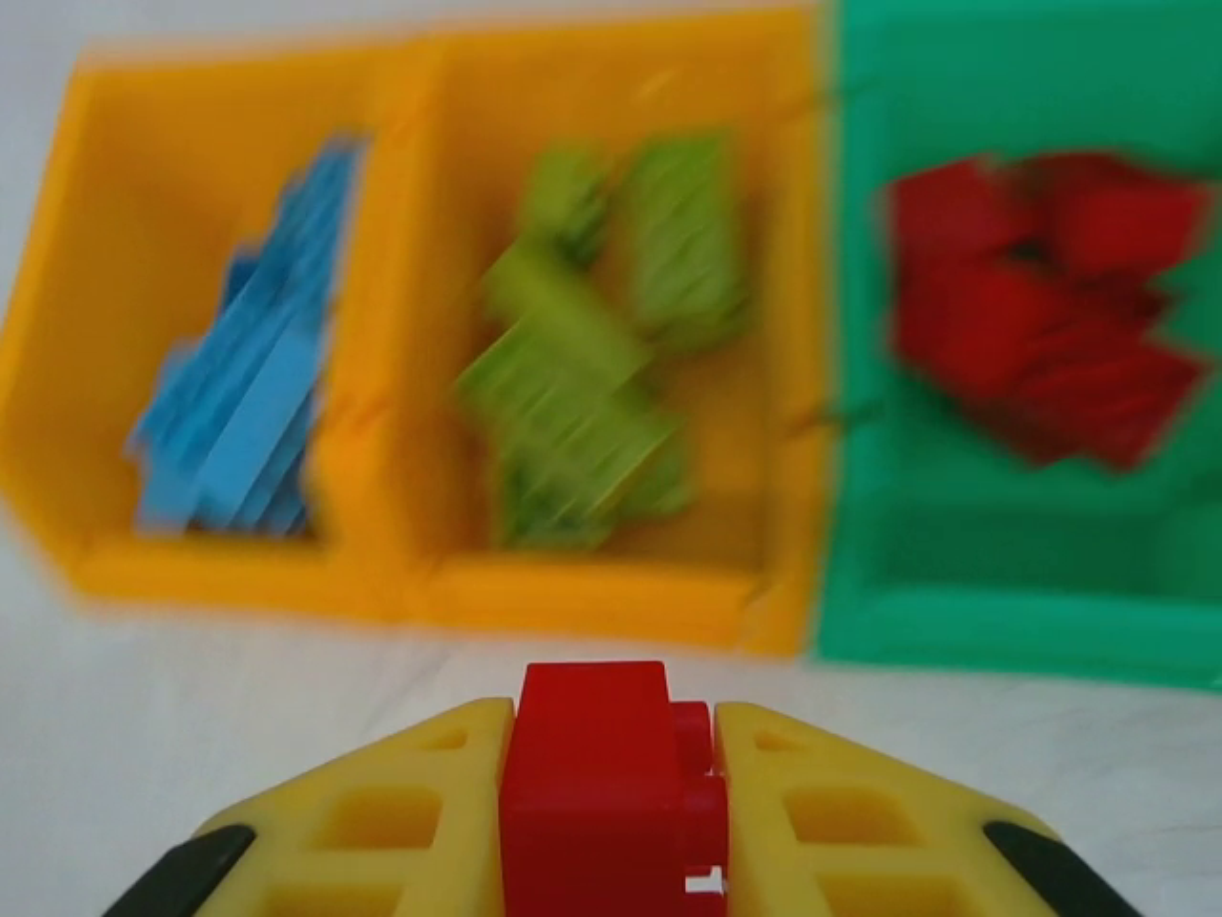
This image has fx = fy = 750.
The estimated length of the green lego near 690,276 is 0.071 m.
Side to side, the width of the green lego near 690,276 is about 0.035 m.
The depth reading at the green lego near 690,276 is 0.236 m.
